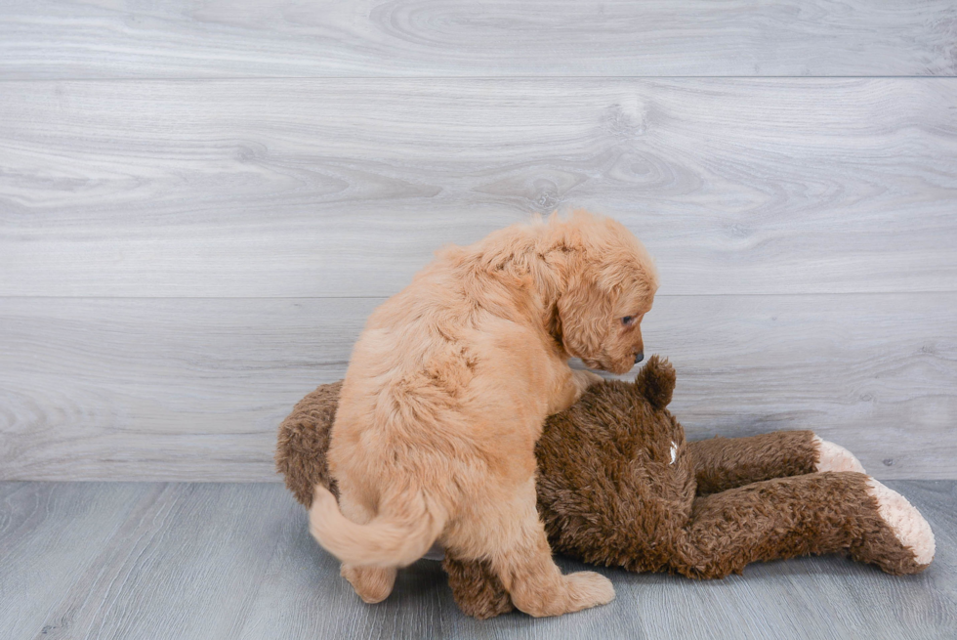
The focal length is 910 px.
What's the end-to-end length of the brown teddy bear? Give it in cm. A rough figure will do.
49 cm

